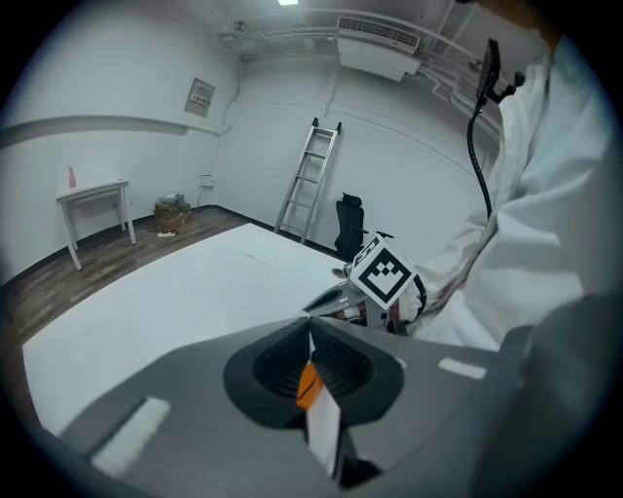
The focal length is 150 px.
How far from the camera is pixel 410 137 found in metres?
1.40

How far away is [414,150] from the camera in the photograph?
1.45 m

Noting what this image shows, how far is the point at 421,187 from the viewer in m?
1.58

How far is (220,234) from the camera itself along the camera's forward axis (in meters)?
0.51

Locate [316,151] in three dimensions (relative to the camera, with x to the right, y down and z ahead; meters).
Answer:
(0.115, -1.302, 1.743)

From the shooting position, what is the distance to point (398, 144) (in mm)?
1478

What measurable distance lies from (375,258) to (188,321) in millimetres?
333

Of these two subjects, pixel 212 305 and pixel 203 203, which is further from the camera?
pixel 203 203

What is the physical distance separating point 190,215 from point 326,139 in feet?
7.41

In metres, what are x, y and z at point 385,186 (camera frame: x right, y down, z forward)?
(1.014, -0.816, 1.699)

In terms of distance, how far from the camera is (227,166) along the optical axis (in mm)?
2085

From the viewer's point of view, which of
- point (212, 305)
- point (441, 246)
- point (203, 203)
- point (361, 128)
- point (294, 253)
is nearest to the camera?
point (212, 305)

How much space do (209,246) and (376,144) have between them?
2.11m

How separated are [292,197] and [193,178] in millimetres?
1666

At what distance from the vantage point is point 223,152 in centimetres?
200.2

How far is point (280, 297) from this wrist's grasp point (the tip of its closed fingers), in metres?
0.26

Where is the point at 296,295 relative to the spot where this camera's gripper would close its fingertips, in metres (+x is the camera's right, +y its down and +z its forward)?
(-0.039, 0.069, 0.263)

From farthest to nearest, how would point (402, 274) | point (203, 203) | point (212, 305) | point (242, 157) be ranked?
point (203, 203), point (242, 157), point (212, 305), point (402, 274)

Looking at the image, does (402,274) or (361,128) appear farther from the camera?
(361,128)

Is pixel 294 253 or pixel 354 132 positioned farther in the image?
pixel 354 132

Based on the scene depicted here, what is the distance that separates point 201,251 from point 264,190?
77.40 inches

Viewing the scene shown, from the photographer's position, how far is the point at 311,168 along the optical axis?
1.85 metres

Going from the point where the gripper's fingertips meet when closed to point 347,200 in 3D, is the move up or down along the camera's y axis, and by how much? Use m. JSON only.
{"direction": "up", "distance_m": 0.642}

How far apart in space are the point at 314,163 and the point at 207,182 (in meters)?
1.84

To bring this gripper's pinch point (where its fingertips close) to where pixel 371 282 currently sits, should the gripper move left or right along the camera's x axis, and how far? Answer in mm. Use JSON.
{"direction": "right", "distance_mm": 53}

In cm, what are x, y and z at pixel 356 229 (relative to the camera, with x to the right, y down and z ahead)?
(47.8, -19.3, 139.7)

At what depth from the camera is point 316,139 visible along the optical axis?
168.6 cm
